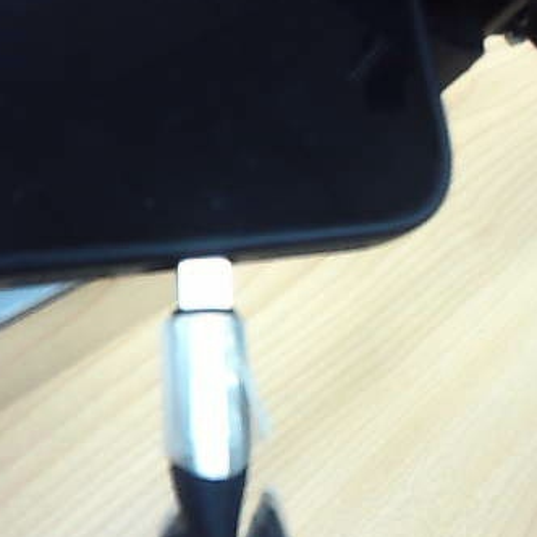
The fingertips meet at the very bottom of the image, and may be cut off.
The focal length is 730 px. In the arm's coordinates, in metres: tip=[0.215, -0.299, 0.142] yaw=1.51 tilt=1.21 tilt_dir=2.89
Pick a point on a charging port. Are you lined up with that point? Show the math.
Charging port: pixel (201, 246)
Where the gripper would land, going straight down: (226, 519)
Offset right in the picture ≈ -0.015 m
Offset up in the picture ≈ 0.023 m
Picture right, in the arm's axes = (cos(yaw), sin(yaw)) = (cos(1.51), sin(1.51)) = (0.061, 0.998)
Picture up, in the arm's axes = (-sin(yaw), cos(yaw)) = (-0.998, 0.061)
Move = offset right · picture right + offset up · picture up = -0.015 · (0.061, 0.998) + 0.023 · (-0.998, 0.061) = (-0.024, -0.014) m
Target = tip + move = (0.215, -0.299) + (-0.024, -0.014) = (0.191, -0.313) m
Distance to move = √((-0.024)² + (-0.014)²) = 0.028 m
Lined up (within 0.02 m)? 0.028 ≥ 0.02, so no
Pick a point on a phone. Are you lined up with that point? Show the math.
Phone: pixel (115, 44)
Where the gripper would land, going straight down: (226, 519)
Offset right in the picture ≈ -0.031 m
Offset up in the picture ≈ 0.044 m
Picture right, in the arm's axes = (cos(yaw), sin(yaw)) = (cos(1.51), sin(1.51)) = (0.061, 0.998)
Picture up, in the arm's axes = (-sin(yaw), cos(yaw)) = (-0.998, 0.061)
Move = offset right · picture right + offset up · picture up = -0.031 · (0.061, 0.998) + 0.044 · (-0.998, 0.061) = (-0.046, -0.028) m
Target = tip + move = (0.215, -0.299) + (-0.046, -0.028) = (0.169, -0.327) m
Distance to move = √((-0.046)² + (-0.028)²) = 0.054 m
Lined up (within 0.02 m)? 0.054 ≥ 0.02, so no
